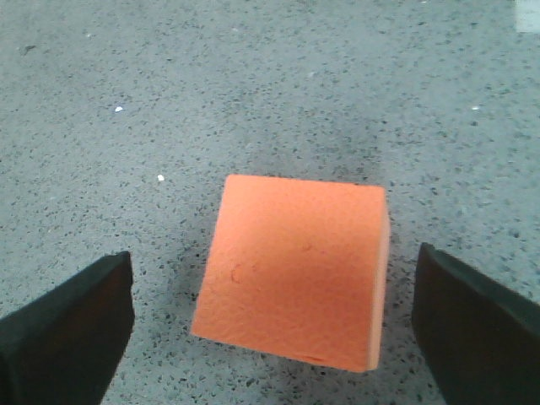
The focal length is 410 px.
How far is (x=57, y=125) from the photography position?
0.936 ft

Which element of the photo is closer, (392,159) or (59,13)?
(392,159)

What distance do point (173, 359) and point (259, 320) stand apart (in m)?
0.094

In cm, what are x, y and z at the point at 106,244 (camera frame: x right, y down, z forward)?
(-9.4, 3.5, 23.8)

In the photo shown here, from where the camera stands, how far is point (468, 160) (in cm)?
19.5

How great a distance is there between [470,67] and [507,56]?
1.8cm

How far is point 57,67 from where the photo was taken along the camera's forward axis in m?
0.308

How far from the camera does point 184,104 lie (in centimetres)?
26.0

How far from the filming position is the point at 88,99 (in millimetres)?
286

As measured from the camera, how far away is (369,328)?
121 mm

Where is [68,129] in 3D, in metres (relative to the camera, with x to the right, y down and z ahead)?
(-0.136, -0.037, 0.281)

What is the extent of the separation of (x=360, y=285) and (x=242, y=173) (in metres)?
0.117

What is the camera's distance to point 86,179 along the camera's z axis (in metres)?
0.260

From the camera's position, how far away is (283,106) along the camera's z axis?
23.7cm

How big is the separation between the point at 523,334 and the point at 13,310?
260mm

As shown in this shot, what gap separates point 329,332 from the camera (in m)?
0.123

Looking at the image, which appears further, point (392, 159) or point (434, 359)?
point (392, 159)

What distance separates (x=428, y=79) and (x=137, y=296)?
0.190m

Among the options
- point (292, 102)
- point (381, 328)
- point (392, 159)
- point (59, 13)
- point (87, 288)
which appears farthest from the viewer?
point (59, 13)

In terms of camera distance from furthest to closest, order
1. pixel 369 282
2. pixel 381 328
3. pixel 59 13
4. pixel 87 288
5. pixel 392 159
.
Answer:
pixel 59 13, pixel 392 159, pixel 381 328, pixel 369 282, pixel 87 288

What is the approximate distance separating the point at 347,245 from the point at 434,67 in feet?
0.435

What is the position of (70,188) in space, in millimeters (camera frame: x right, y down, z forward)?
(-126, 3, 261)

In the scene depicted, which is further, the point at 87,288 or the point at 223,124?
the point at 223,124
